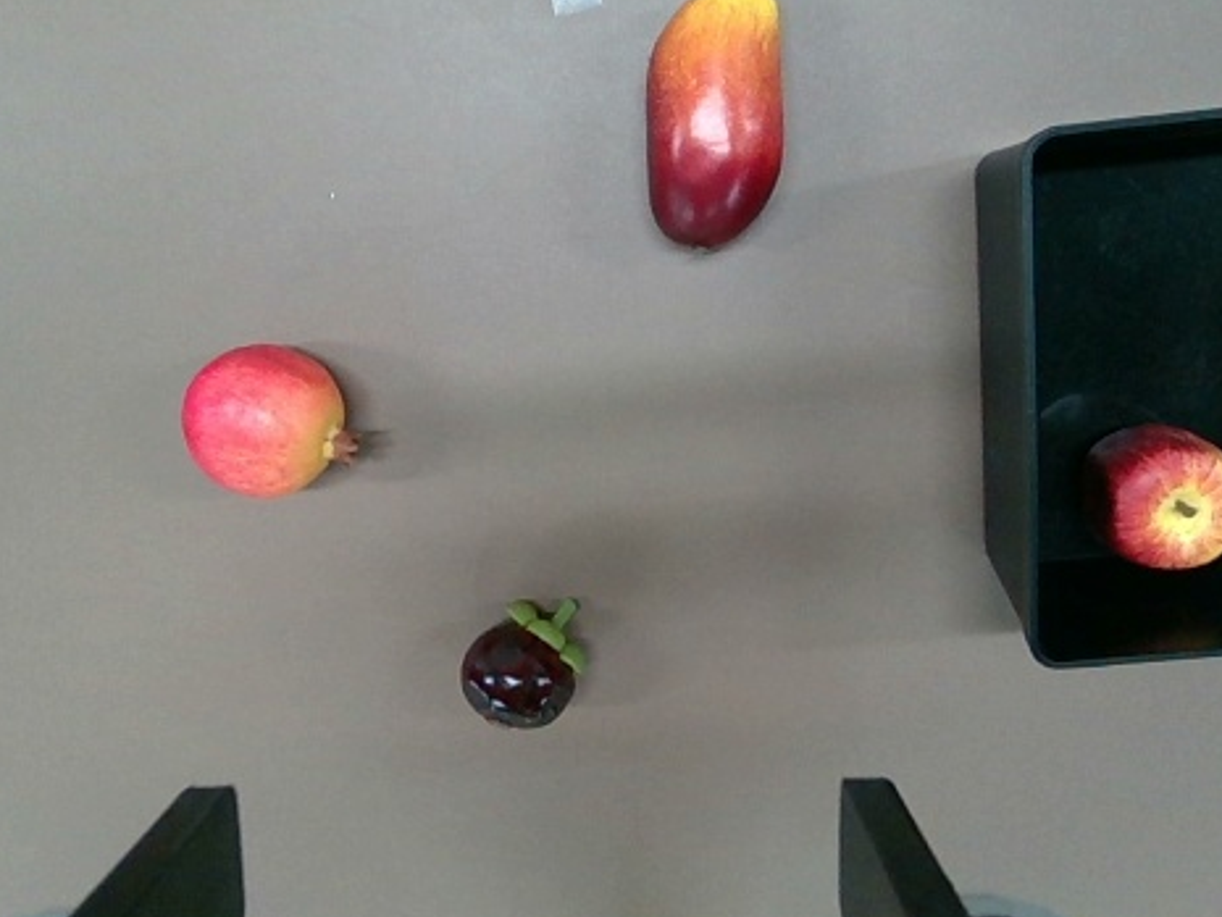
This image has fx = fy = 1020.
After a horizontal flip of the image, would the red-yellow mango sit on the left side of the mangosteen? yes
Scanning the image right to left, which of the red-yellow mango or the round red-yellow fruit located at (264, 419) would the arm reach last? the round red-yellow fruit
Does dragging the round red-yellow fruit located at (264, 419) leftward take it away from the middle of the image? yes
